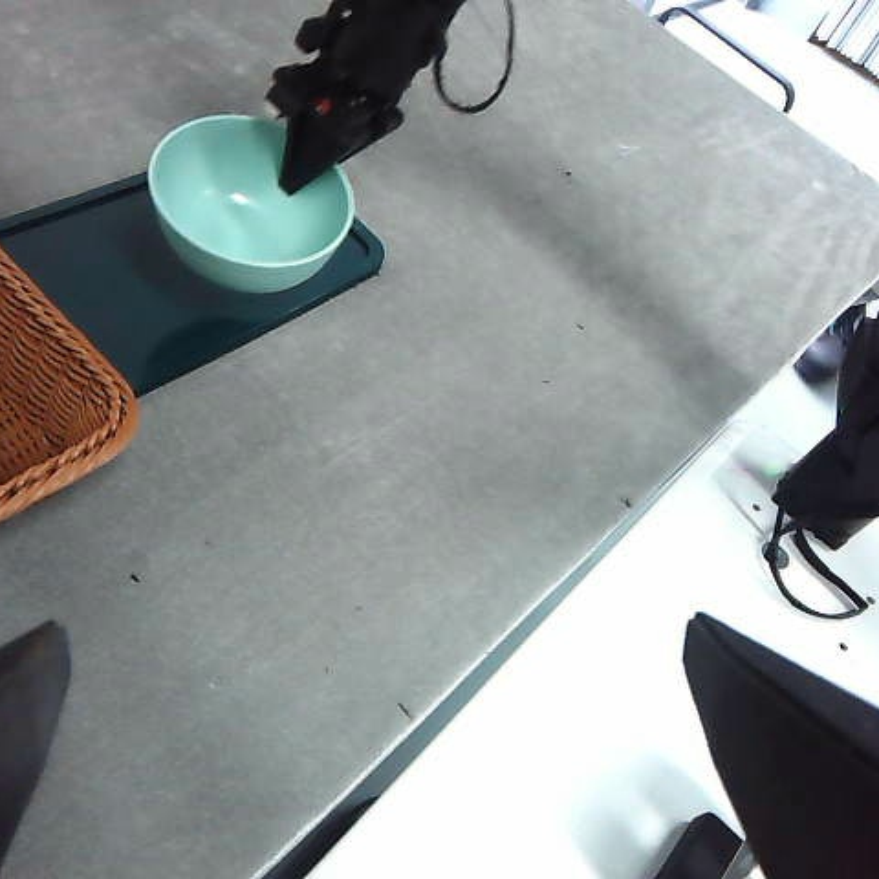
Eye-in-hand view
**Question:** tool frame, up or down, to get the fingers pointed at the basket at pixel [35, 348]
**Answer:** down

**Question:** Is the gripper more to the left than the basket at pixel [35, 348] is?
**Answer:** nope

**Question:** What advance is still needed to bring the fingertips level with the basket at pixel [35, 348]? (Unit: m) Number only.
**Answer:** 0.335

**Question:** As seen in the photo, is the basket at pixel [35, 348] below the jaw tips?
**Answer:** nope

